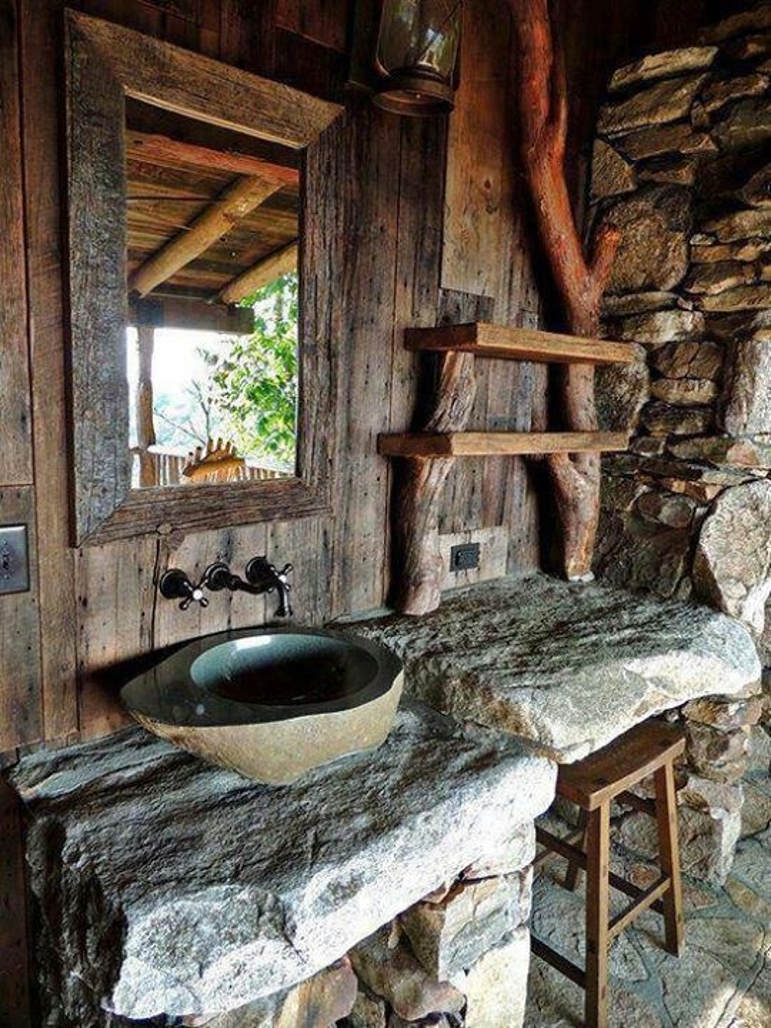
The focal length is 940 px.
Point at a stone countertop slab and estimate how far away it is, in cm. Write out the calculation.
Location: (249, 858)
Edges: (43, 914), (553, 781)
Size in pixels = sqrt((553 - 43)^2 + (914 - 781)^2) = 527 px
Real size ≈ 84.1 cm
Depth = focal length * real size / size in pixels = 940 * 84.1 / 527 = 150.0 cm
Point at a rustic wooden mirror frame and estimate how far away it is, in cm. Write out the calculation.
Location: (104, 281)
Edges: (147, 37), (182, 530)
Size in pixels = sqrt((182 - 147)^2 + (530 - 37)^2) = 494 px
Real size ≈ 90.7 cm
Depth = focal length * real size / size in pixels = 940 * 90.7 / 494 = 172.6 cm
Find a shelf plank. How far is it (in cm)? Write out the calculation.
Location: (497, 443)
Edges: (377, 446), (626, 443)
Size in pixels = sqrt((626 - 377)^2 + (446 - 443)^2) = 249 px
Real size ≈ 57.9 cm
Depth = focal length * real size / size in pixels = 940 * 57.9 / 249 = 218.6 cm
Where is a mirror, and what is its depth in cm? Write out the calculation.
Location: (192, 290)
Edges: (170, 46), (209, 526)
Size in pixels = sqrt((209 - 170)^2 + (526 - 46)^2) = 482 px
Real size ≈ 93.6 cm
Depth = focal length * real size / size in pixels = 940 * 93.6 / 482 = 182.5 cm
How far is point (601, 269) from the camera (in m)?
2.478
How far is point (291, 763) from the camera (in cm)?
160.4
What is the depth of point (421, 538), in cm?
223.1
